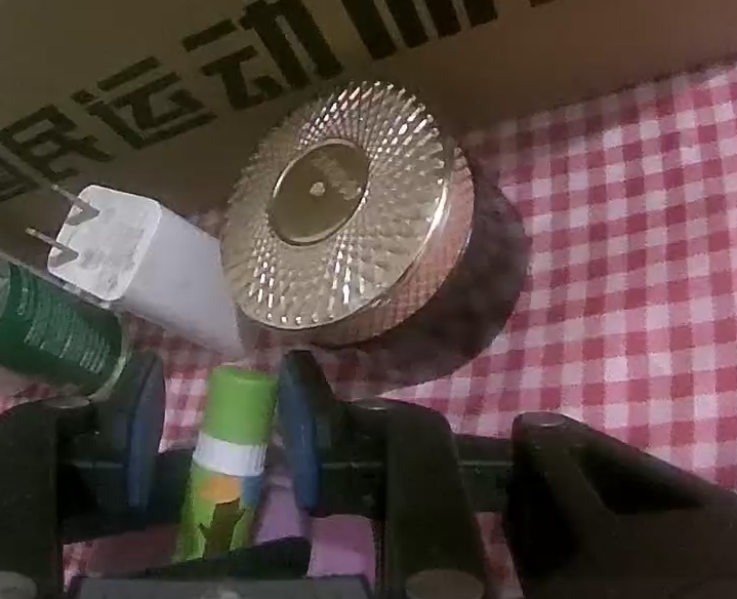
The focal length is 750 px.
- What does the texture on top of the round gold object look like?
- It has a faceted, diamond-like texture surrounding a smooth round center.
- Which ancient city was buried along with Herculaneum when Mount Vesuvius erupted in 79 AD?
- Pompeii was buried along with Herculaneum in that eruption.
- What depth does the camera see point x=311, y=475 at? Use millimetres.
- 98 mm
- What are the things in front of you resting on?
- A checkered tablecloth
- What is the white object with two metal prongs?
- A power adapter plug
